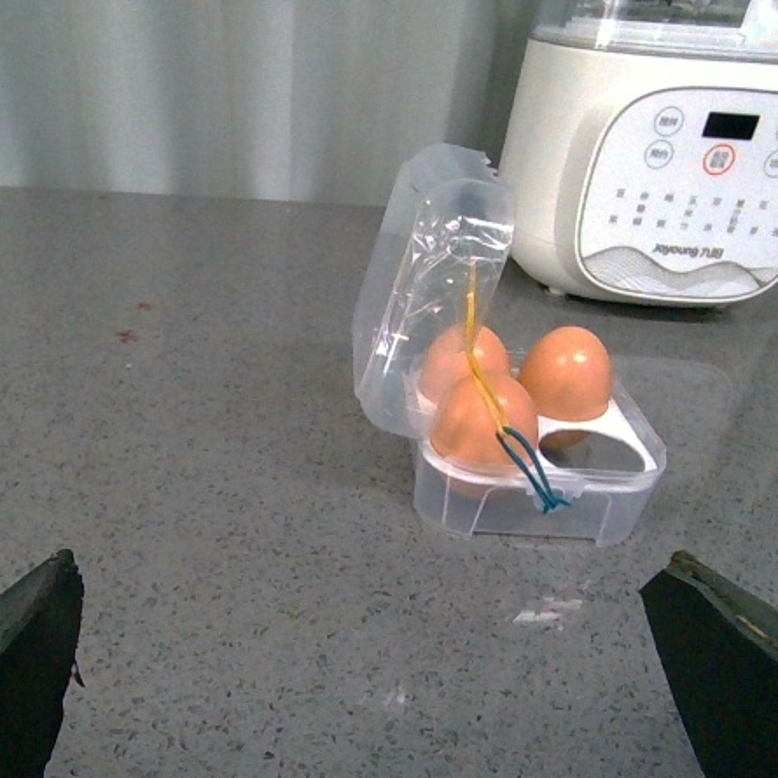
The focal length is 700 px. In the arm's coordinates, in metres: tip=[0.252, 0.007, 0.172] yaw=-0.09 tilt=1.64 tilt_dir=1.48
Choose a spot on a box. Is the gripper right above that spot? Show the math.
Box: pixel (534, 502)
Spot straight below the gripper: below the picture
Offset right in the picture ~ 0.081 m
Offset up in the picture ~ 0.146 m
Picture right, in the arm's axes = (cos(yaw), sin(yaw)) = (cos(-0.09), sin(-0.09)) = (0.996, -0.090)
Picture up, in the arm's axes = (-sin(yaw), cos(yaw)) = (0.090, 0.996)
Move = offset right * picture right + offset up * picture up = 0.081 * (0.996, -0.090) + 0.146 * (0.090, 0.996) = (0.094, 0.138) m
New position = tip + move = (0.252, 0.007) + (0.094, 0.138) = (0.346, 0.145) m
Distance to move = sqrt(0.094**2 + 0.138**2) = 0.167 m
Lined up (within 0.02 m)? 0.167 >= 0.02, so no
